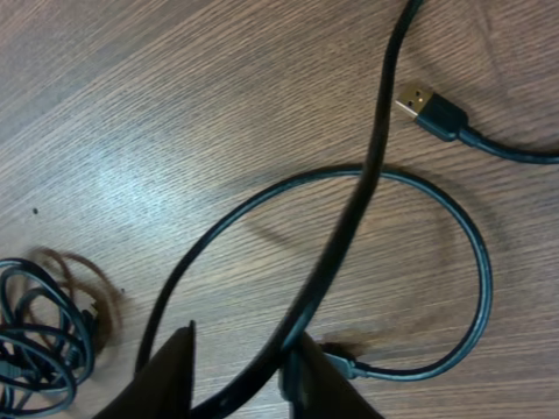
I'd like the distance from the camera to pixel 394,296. ~210 mm
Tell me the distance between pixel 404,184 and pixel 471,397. ~122 mm
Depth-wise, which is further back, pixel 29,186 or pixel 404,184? Pixel 29,186
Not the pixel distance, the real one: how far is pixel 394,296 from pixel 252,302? ~82 mm
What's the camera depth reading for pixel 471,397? ~212 mm
